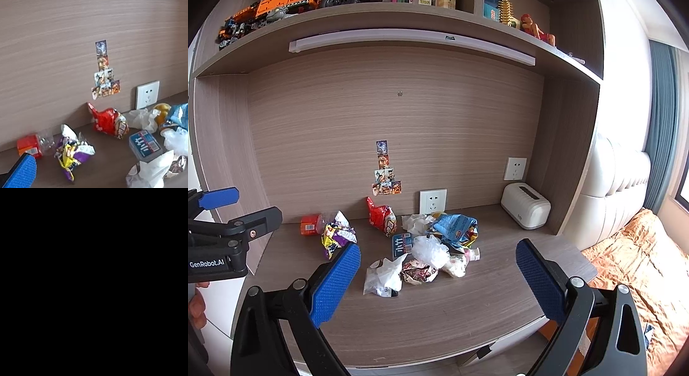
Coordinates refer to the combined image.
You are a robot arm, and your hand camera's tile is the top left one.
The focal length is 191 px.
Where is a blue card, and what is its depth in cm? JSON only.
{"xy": [145, 146], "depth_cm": 43.8}
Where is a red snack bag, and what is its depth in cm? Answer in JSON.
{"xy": [109, 121], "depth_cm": 48.8}
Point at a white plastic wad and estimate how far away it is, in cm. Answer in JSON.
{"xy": [184, 143], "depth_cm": 37.0}
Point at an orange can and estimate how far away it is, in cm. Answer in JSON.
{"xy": [28, 146], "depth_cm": 43.0}
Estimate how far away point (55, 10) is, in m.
0.349
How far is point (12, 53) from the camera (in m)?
0.354
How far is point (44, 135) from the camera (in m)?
0.489
